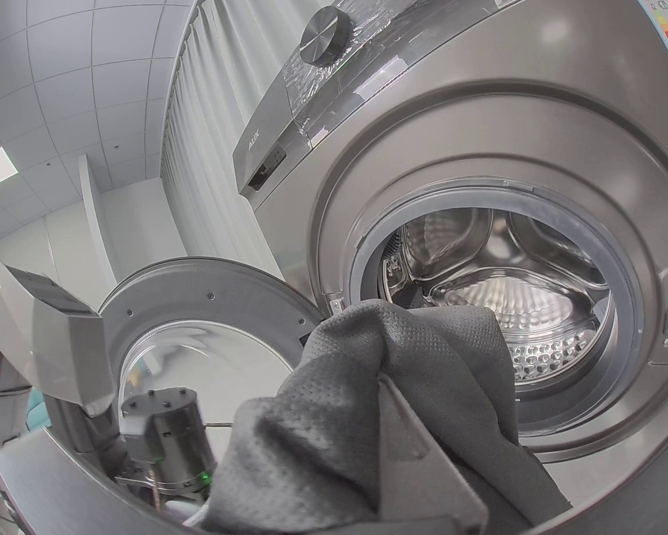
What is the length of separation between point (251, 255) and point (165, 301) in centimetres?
144.3

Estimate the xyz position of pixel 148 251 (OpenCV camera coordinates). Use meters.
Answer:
(-3.110, -0.220, 3.302)

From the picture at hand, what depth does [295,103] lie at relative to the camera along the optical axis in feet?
0.693

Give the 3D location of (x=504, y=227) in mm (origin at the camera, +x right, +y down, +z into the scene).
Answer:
(319, -71, 359)

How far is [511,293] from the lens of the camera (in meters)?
0.404

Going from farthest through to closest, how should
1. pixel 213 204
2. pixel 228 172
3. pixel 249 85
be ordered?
1. pixel 213 204
2. pixel 228 172
3. pixel 249 85

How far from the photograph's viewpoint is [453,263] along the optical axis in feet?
1.586

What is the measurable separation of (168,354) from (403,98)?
0.402 m

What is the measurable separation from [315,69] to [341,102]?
4.9 cm

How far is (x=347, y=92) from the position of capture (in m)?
0.172

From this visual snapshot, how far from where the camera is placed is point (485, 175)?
139 mm

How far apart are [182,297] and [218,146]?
5.202 feet

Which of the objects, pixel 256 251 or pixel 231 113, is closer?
pixel 231 113

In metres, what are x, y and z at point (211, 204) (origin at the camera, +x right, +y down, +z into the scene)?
(-1.106, -0.543, 1.909)

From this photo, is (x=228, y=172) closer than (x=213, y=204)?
Yes

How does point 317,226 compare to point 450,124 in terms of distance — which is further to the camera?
point 317,226

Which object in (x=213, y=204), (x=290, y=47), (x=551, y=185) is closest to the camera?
(x=551, y=185)

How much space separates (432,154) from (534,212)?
0.294 feet

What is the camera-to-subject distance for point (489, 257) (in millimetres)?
413

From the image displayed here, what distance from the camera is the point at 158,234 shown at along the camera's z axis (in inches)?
134.42

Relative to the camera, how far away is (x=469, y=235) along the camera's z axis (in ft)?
1.388

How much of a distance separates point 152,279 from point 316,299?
240mm

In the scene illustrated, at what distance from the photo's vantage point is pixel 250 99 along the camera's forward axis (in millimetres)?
999
